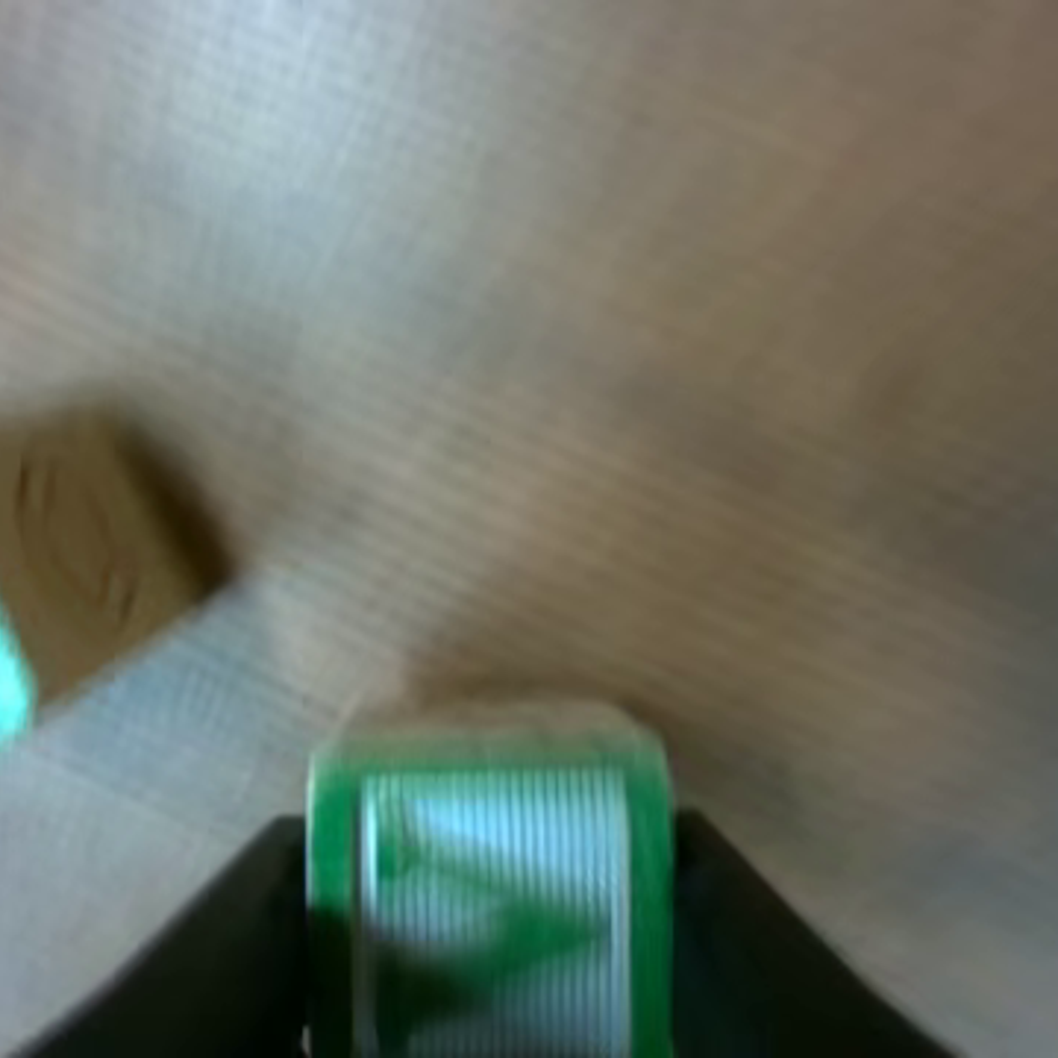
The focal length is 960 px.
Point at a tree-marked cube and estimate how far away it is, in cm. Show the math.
Position in the image: (486, 806)
Opposite edges: (310, 880), (671, 880)
Size in the image = 671 - 310 = 361 px
True size: about 3.1 cm
Depth = focal length * true size / size in the image = 960 * 3.1 / 361 = 8.2 cm
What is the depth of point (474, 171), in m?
0.101
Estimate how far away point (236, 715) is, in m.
0.122
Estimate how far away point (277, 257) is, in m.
0.107
